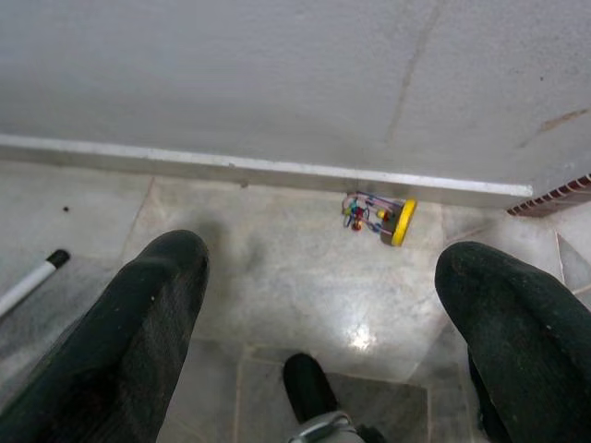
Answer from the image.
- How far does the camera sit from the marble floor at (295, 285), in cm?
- approx. 67.9 centimeters
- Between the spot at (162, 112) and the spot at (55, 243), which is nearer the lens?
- the spot at (162, 112)
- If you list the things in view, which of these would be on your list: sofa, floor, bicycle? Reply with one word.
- Floor
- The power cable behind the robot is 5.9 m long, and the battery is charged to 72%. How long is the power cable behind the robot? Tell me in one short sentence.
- The power cable is 5.9 m long.
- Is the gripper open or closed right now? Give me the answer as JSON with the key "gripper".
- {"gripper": "open"}
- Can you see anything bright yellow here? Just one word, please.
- Yes
